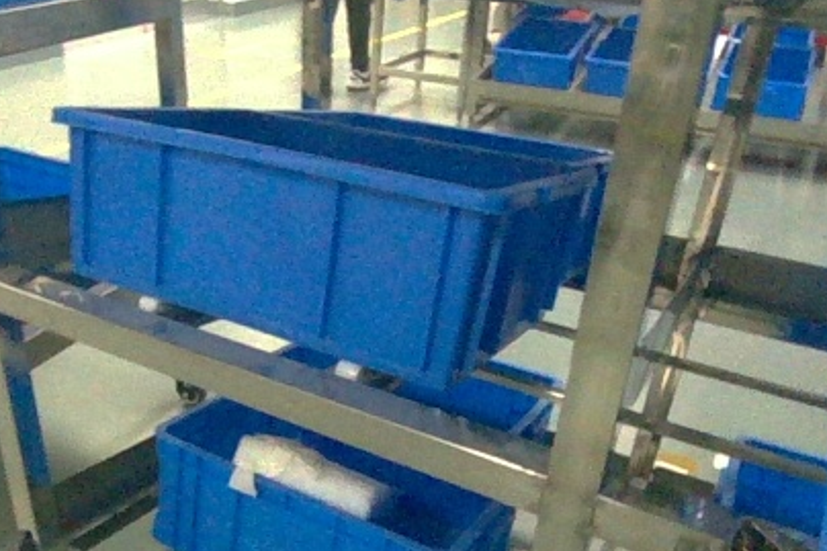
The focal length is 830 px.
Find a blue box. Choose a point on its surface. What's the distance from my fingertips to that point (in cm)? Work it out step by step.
Where the fingertips would meet: pixel (384, 542), depth ≈ 10.0 cm
Blue box: pixel (398, 252), depth ≈ 67.7 cm
Forward = object depth - fingertip depth = 67.7 - 10.0 = 57.7 cm
Right of the fingertips ≈ 6.1 cm
Down from the fingertips ≈ -10.6 cm
Distance = √(forward² + right² + down²) = √(57.7² + 6.1² + (-10.6)²) = 59.0 cm
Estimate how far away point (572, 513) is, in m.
0.612
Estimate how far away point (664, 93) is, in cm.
45.8
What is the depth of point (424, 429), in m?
0.660
